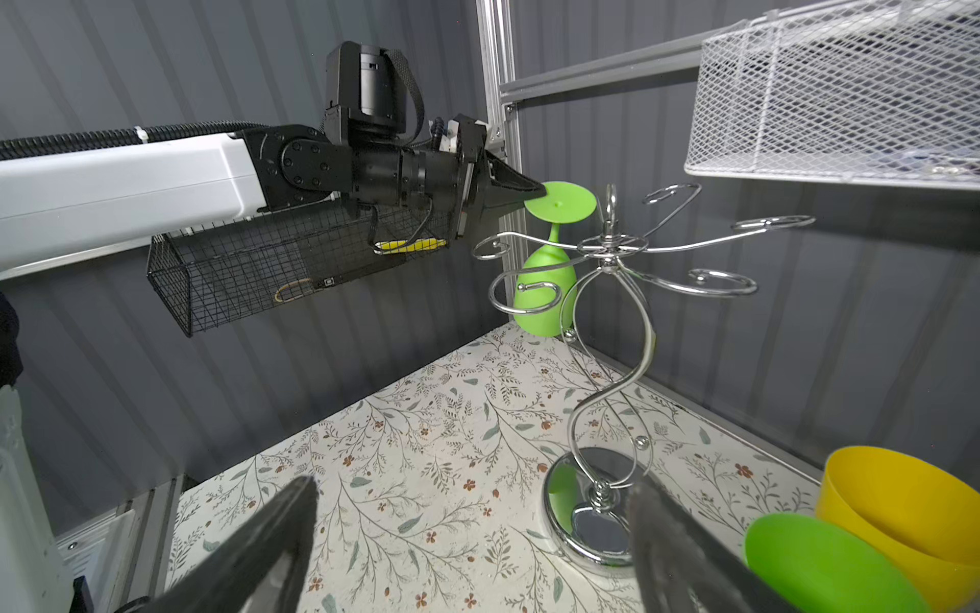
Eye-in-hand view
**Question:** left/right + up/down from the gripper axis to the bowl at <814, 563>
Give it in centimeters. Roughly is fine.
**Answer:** It's 24 centimeters right and 17 centimeters down.

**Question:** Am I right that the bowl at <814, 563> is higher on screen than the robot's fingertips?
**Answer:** No.

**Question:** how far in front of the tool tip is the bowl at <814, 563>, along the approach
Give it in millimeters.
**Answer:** About 70 millimeters.

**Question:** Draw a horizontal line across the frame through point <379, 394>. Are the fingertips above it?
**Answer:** No.

